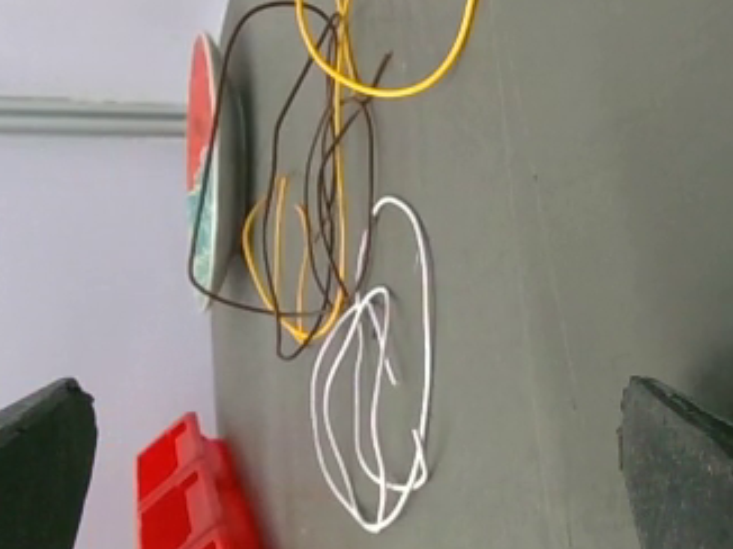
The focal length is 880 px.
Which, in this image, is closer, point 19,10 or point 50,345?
point 19,10

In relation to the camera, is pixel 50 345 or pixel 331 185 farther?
pixel 50 345

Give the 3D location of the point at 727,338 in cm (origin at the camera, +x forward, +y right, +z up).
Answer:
(13.9, 5.7, -1.0)

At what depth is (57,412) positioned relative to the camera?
0.130 m

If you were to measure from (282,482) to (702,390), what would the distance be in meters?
0.406

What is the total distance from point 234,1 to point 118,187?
0.350m

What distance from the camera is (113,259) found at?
3.125 feet

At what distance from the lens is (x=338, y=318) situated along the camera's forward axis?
38.1 centimetres

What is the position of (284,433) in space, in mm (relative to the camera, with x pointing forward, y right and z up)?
(513, -47, -92)

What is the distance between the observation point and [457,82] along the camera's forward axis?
24.7 cm

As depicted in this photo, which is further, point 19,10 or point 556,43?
point 19,10

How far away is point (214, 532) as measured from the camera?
0.585 meters

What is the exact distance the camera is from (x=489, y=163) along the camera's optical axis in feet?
0.745

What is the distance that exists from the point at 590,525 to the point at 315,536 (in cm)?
27.6

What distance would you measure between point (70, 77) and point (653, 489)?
0.884 meters

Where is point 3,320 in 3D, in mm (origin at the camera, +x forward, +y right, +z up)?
(911, -374, -48)

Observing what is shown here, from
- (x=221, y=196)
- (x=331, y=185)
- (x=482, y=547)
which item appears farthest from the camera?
(x=221, y=196)

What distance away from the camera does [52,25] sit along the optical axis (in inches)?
31.88

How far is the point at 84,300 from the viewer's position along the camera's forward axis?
93.6cm

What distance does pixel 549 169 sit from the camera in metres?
0.196

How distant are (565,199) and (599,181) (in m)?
0.014

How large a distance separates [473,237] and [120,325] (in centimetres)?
75.9

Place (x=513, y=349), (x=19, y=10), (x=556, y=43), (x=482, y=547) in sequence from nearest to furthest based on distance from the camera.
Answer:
(x=556, y=43)
(x=513, y=349)
(x=482, y=547)
(x=19, y=10)
